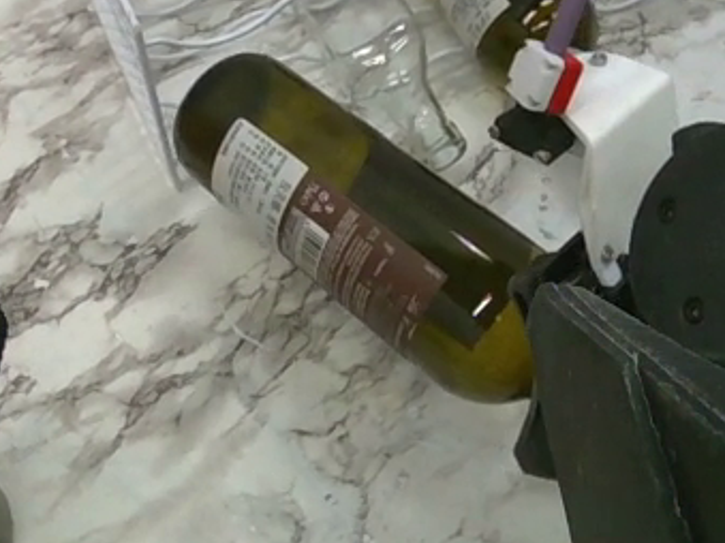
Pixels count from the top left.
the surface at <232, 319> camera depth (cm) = 50
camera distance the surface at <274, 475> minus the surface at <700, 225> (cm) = 24
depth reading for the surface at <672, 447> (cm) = 10
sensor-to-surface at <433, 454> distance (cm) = 48
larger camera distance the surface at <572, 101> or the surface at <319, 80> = surface at <319, 80>
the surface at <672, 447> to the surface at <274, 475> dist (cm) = 39
